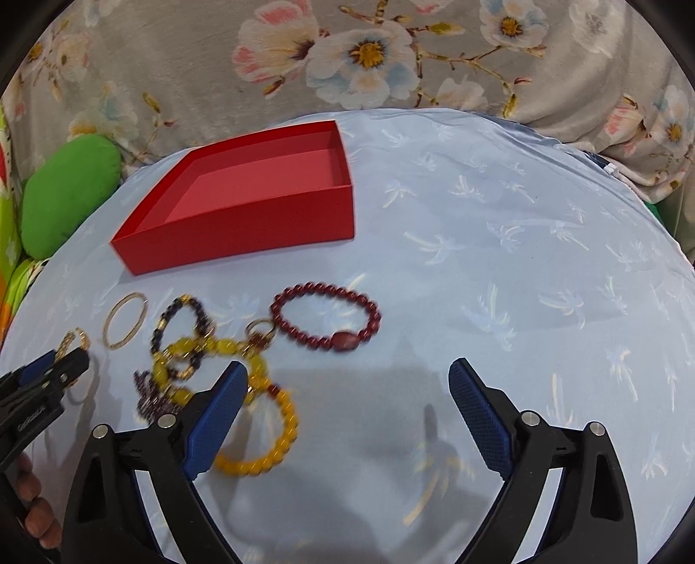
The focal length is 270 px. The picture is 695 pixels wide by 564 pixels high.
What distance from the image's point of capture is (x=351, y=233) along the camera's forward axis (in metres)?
0.216

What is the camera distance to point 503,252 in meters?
0.205

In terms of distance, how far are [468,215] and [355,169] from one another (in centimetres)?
15.3

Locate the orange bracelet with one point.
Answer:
[261, 464]

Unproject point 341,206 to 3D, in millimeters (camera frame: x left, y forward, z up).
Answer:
(6, 195, 64)

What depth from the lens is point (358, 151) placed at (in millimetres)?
350

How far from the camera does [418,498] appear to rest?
0.327 ft

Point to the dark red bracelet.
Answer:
[326,317]

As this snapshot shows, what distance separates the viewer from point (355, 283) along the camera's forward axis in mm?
191

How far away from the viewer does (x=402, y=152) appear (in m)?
0.345

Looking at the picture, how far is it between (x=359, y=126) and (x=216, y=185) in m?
0.241

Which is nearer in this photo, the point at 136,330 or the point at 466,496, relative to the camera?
the point at 466,496

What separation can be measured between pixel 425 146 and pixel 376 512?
1.403ft

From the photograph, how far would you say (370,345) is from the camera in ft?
0.521

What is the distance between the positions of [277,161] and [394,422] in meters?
0.372

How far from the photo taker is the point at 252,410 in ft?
0.445

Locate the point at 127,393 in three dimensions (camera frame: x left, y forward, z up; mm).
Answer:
(166, 140, -76)

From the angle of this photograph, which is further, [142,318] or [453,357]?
[142,318]

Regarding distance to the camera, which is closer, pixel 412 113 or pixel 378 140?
pixel 378 140
